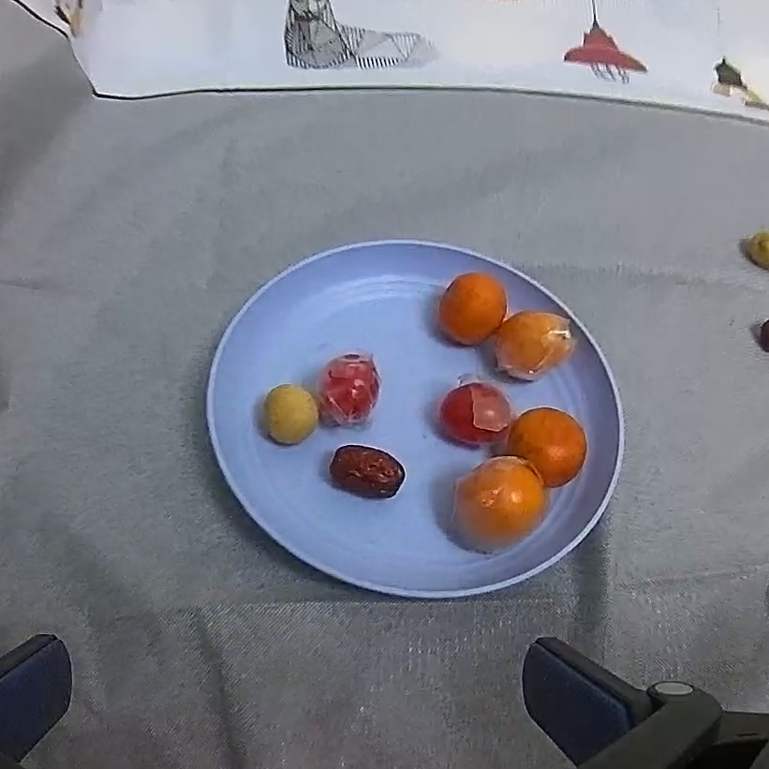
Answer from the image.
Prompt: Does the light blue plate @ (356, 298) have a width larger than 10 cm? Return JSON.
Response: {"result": true}

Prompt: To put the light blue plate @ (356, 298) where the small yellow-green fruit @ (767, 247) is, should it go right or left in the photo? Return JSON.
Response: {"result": "right"}

